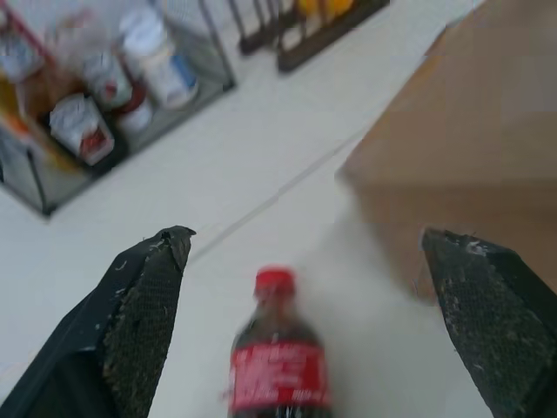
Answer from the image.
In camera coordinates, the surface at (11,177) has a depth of 0.45 metres.
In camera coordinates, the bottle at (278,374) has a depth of 0.18 metres.
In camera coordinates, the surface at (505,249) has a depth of 0.08 metres.
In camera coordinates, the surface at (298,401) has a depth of 0.17 metres.
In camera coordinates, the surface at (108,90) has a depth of 0.43 metres.
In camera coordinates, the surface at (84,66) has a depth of 0.40 metres.
